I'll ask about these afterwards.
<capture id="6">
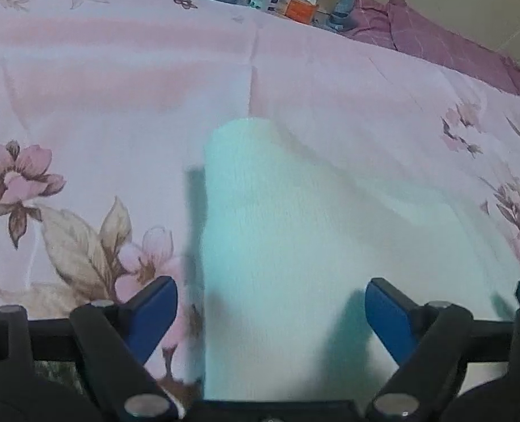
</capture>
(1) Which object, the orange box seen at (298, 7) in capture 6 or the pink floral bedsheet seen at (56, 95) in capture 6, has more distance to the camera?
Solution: The orange box.
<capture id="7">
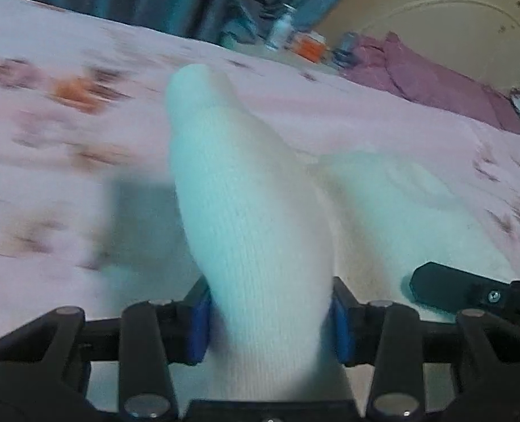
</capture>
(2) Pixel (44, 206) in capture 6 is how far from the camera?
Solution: 7.5 in.
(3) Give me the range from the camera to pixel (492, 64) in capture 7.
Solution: 70.6 in.
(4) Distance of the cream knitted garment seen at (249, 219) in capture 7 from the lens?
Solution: 5.2 in.
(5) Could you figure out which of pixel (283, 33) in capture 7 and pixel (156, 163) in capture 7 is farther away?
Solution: Pixel (283, 33) in capture 7.
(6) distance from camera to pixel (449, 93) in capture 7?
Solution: 62.8 in.
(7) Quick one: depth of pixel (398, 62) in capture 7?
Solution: 61.9 in.
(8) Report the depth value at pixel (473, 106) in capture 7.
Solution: 64.3 in.
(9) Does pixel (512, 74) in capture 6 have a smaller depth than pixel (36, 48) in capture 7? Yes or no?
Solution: No.
